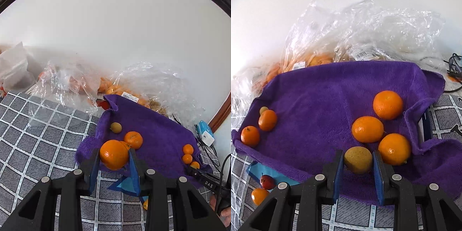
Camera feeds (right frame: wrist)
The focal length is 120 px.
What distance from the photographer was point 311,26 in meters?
0.267

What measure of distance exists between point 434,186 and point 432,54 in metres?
0.298

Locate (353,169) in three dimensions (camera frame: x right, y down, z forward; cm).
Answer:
(0.5, 4.8, 10.2)

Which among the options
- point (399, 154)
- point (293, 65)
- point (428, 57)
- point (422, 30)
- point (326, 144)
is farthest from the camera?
point (293, 65)

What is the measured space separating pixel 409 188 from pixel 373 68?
0.198 meters

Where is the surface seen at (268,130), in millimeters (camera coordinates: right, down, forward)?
(-148, 26, 198)

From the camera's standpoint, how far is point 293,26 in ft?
0.842

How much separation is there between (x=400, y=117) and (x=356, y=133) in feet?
0.211

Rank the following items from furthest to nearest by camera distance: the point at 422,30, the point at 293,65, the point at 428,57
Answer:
the point at 293,65
the point at 428,57
the point at 422,30

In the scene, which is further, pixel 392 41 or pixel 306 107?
pixel 392 41

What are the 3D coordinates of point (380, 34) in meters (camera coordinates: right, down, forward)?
(0.074, -0.192, 0.239)

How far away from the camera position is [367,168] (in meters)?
0.101

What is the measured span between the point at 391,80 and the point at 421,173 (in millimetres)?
158

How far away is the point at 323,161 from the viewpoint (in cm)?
14.4

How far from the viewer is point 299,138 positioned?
0.577 ft

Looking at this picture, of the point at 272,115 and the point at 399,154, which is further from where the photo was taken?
the point at 272,115

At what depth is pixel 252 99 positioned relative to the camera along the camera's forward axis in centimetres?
25.9

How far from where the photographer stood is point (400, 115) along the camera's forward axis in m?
0.151

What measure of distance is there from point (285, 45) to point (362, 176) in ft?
1.296

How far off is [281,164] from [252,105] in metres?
0.197

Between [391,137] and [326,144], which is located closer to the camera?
[391,137]

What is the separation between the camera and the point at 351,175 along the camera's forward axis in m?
0.124

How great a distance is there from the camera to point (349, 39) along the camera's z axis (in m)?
0.264
